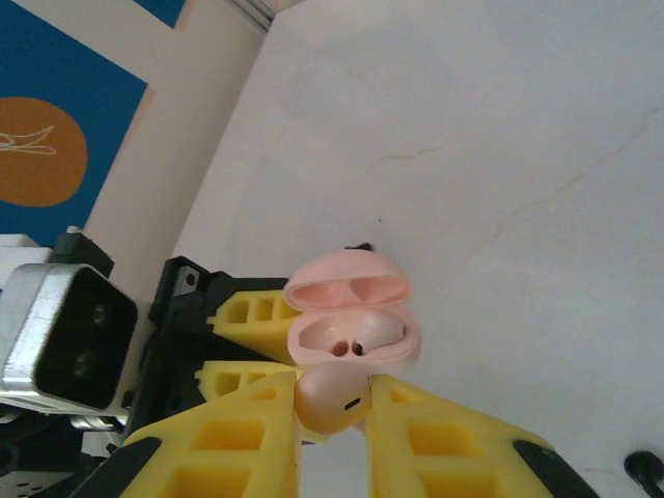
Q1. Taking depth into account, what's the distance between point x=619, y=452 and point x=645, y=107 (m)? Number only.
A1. 0.211

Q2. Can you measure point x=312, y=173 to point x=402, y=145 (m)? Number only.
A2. 0.129

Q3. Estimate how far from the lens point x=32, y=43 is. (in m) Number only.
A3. 0.591

